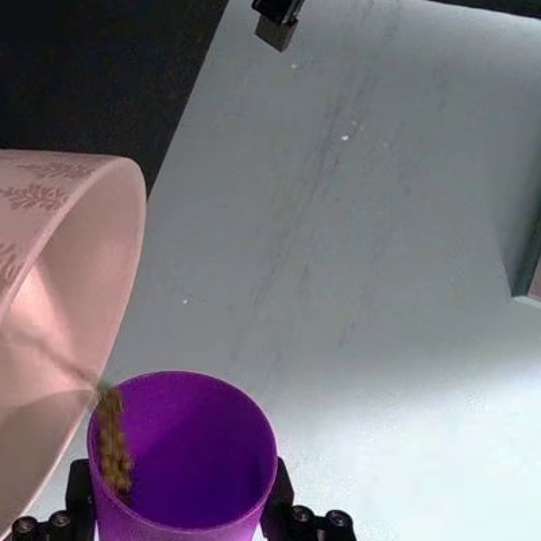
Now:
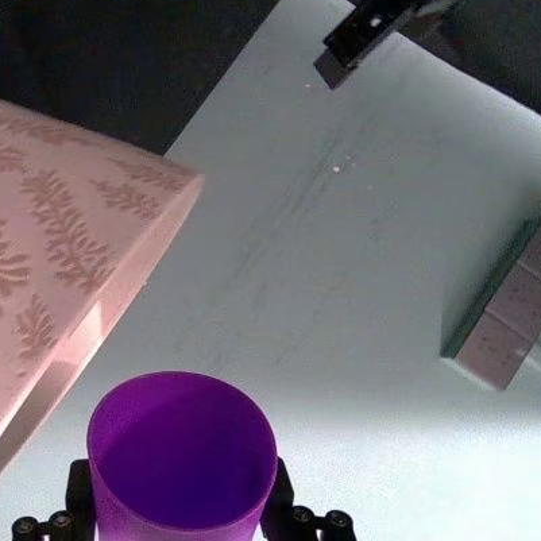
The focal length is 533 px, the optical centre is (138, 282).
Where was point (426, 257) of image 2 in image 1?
[467, 198]
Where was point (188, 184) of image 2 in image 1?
[100, 168]
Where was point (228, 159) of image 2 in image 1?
[235, 159]
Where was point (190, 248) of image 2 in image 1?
[221, 255]
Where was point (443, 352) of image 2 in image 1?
[514, 291]
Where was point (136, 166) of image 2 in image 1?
[45, 166]
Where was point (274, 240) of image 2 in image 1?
[302, 225]
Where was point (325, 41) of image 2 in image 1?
[254, 6]
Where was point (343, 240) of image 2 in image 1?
[373, 206]
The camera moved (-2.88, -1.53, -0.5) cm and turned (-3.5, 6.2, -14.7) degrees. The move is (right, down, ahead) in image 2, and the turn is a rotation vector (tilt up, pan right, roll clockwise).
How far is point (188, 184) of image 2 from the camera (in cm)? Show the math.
In image 1: (100, 168)
Lens distortion: small
Corrected for the turn = (100, 168) rotated by (3.5, -6.2, 14.7) degrees = (76, 119)
Parallax in x = 76 − 188 = -112 px
Pixels from centre = 76 − 138 = -62 px
Depth = (focal length × move right − pixels from centre × move ahead) ÷ parallax = (533 × (-2.88) − (-62) × (-0.5)) ÷ (-112) = (-1535.04 − 31) ÷ (-112) = -1566.04 ÷ (-112) = 14.0 cm
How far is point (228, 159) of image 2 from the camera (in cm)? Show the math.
In image 1: (235, 159)
Lens distortion: small
Corrected for the turn = (235, 159) rotated by (3.5, -6.2, 14.7) degrees = (210, 148)
Parallax in x = 210 − 228 = -18 px
Pixels from centre = 210 − 138 = 72 px
Depth = (focal length × move right − pixels from centre × move ahead) ÷ parallax = (533 × (-2.88) − 72 × (-0.5)) ÷ (-18) = (-1535.04 − (-36)) ÷ (-18) = -1499.04 ÷ (-18) = 83.3 cm
